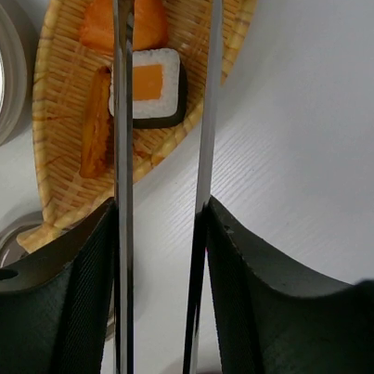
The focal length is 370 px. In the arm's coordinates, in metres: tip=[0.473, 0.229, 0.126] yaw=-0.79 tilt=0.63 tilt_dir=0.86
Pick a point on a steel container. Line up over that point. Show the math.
Steel container: pixel (13, 68)
Spot straight below the gripper: (168, 159)
Offset right in the image ≈ -0.084 m
Offset up in the image ≈ 0.051 m
Image right, in the arm's axes = (cos(yaw), sin(yaw)) = (cos(-0.79), sin(-0.79)) = (0.704, -0.710)
Image up, in the arm's axes = (-sin(yaw), cos(yaw)) = (0.710, 0.704)
Move = offset right × image right + offset up × image up = -0.084 × (0.704, -0.710) + 0.051 × (0.710, 0.704) = (-0.023, 0.096) m
Target = tip + move = (0.473, 0.229) + (-0.023, 0.096) = (0.450, 0.325) m
Distance to move = √((-0.023)² + 0.096²) = 0.099 m
Already lined up (within 0.02 m)? 0.099 ≥ 0.02, so no
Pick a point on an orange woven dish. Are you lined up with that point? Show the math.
Orange woven dish: pixel (59, 78)
Spot straight below the gripper: (168, 159)
Offset right in the image ≈ -0.067 m
Offset up in the image ≈ 0.046 m
Image right, in the arm's axes = (cos(yaw), sin(yaw)) = (cos(-0.79), sin(-0.79)) = (0.704, -0.710)
Image up, in the arm's axes = (-sin(yaw), cos(yaw)) = (0.710, 0.704)
Move = offset right × image right + offset up × image up = -0.067 × (0.704, -0.710) + 0.046 × (0.710, 0.704) = (-0.015, 0.080) m
Target = tip + move = (0.473, 0.229) + (-0.015, 0.080) = (0.458, 0.309) m
Distance to move = √((-0.015)² + 0.080²) = 0.081 m
Lined up (within 0.02 m)? 0.081 ≥ 0.02, so no
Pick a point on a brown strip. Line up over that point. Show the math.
Brown strip: pixel (97, 123)
Spot straight below the gripper: (168, 159)
Offset right in the image ≈ -0.042 m
Offset up in the image ≈ 0.020 m
Image right, in the arm's axes = (cos(yaw), sin(yaw)) = (cos(-0.79), sin(-0.79)) = (0.704, -0.710)
Image up, in the arm's axes = (-sin(yaw), cos(yaw)) = (0.710, 0.704)
Move = offset right × image right + offset up × image up = -0.042 × (0.704, -0.710) + 0.020 × (0.710, 0.704) = (-0.015, 0.044) m
Target = tip + move = (0.473, 0.229) + (-0.015, 0.044) = (0.458, 0.273) m
Distance to move = √((-0.015)² + 0.044²) = 0.046 m
Already lined up (within 0.02 m)? 0.046 ≥ 0.02, so no
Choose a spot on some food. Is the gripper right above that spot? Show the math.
Food: pixel (148, 86)
Spot straight below the gripper: (168, 159)
Offset right in the image ≈ -0.012 m
Offset up in the image ≈ 0.042 m
Image right, in the arm's axes = (cos(yaw), sin(yaw)) = (cos(-0.79), sin(-0.79)) = (0.704, -0.710)
Image up, in the arm's axes = (-sin(yaw), cos(yaw)) = (0.710, 0.704)
Move = offset right × image right + offset up × image up = -0.012 × (0.704, -0.710) + 0.042 × (0.710, 0.704) = (0.021, 0.038) m
Target = tip + move = (0.473, 0.229) + (0.021, 0.038) = (0.494, 0.267) m
Distance to move = √(0.021² + 0.038²) = 0.043 m
Lined up (within 0.02 m)? 0.043 ≥ 0.02, so no
